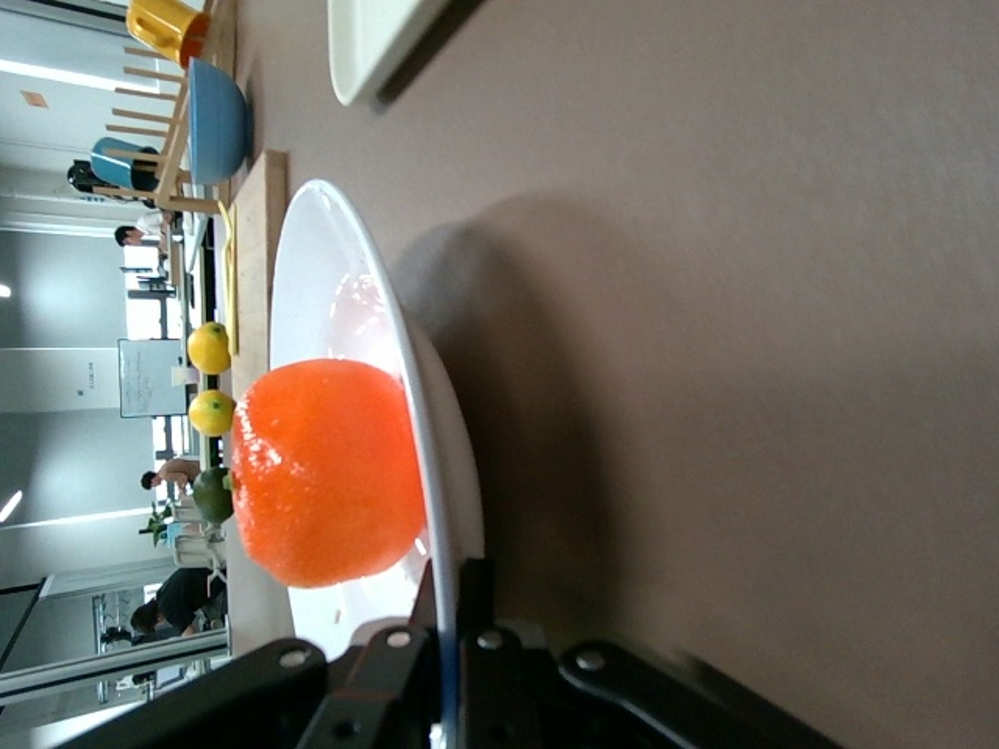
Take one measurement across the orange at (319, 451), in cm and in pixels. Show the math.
Physical size ≈ 6.7 cm
Edges: (304, 363), (342, 579)
Size in the image = √((342 - 304)² + (579 - 363)²) = 219 px
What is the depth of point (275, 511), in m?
0.168
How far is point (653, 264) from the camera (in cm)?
12.6
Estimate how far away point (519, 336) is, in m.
0.175
